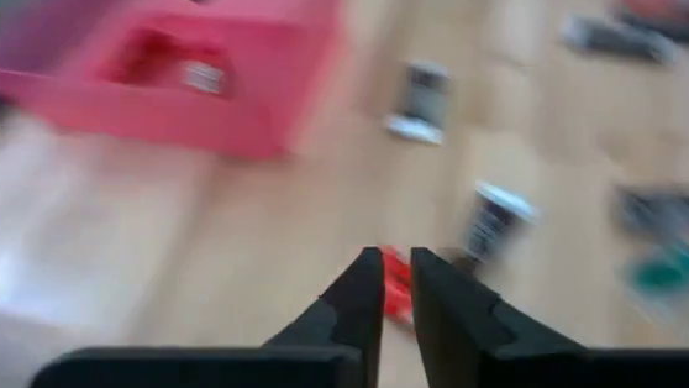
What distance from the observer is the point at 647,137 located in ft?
0.870

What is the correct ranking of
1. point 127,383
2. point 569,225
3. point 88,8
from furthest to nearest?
point 88,8
point 569,225
point 127,383

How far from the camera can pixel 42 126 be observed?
351 millimetres

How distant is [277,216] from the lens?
26.9 cm

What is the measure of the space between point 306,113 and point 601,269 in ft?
0.744

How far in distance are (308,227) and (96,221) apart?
0.501 ft

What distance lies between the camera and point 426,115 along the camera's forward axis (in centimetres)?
29.6

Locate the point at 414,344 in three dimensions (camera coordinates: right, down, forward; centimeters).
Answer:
(3.7, 8.0, 21.2)

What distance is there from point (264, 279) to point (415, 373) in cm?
10.2

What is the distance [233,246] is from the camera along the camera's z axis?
0.856 feet

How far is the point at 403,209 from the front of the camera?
0.852 feet

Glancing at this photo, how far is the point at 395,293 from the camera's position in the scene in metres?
0.211

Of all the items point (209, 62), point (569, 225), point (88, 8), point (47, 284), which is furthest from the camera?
point (88, 8)

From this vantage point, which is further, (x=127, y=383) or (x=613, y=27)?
(x=613, y=27)

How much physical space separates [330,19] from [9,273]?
29.1 centimetres

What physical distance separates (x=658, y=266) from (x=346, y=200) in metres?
0.185

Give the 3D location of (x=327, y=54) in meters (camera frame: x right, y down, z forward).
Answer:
(-0.014, -0.117, 0.338)

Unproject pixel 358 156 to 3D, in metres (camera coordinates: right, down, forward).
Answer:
(0.010, -0.027, 0.289)

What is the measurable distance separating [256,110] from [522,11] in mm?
270

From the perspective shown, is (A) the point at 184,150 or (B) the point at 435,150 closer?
(B) the point at 435,150

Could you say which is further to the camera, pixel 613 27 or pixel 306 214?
pixel 613 27

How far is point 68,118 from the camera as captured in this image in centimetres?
32.1

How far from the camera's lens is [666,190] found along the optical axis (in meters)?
0.240
